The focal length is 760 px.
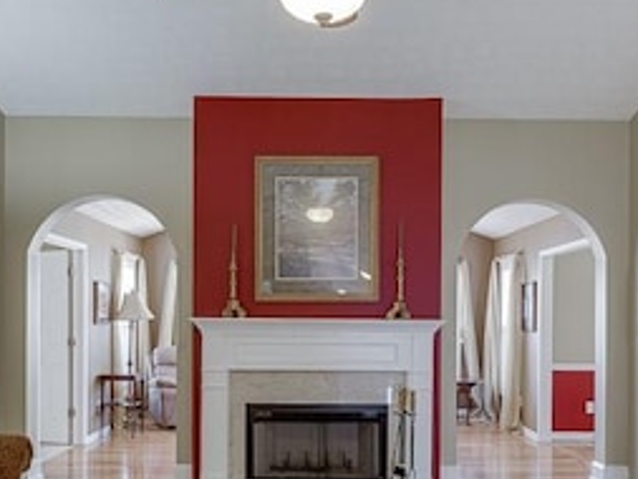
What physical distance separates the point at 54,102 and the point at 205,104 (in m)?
1.15

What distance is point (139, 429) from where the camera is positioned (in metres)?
8.95

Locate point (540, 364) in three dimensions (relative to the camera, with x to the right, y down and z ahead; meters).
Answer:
(2.44, 1.39, 8.34)

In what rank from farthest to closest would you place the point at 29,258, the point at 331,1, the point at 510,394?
1. the point at 510,394
2. the point at 29,258
3. the point at 331,1

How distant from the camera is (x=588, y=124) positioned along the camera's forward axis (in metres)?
6.09

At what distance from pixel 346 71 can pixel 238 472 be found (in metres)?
2.96

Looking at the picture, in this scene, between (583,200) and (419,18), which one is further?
(583,200)

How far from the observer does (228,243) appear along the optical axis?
569 centimetres

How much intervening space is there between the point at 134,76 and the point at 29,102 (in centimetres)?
95

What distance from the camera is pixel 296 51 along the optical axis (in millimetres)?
5317

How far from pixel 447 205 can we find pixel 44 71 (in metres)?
3.10

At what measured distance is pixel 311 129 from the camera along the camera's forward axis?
5.78m

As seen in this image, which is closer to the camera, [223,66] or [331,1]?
[331,1]

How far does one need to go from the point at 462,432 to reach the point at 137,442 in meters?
3.80

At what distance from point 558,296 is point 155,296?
5.69m

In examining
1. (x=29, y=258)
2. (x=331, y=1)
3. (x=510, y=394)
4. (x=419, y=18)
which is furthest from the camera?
(x=510, y=394)

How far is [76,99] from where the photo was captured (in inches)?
229

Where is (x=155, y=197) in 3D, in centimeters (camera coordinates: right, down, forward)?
(-126, -30, 592)

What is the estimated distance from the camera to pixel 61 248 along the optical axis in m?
8.12

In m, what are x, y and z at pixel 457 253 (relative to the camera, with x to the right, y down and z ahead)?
(1.07, 0.12, 5.96)

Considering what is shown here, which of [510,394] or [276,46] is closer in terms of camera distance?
[276,46]

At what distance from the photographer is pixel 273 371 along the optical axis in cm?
547

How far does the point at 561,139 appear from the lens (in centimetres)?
608
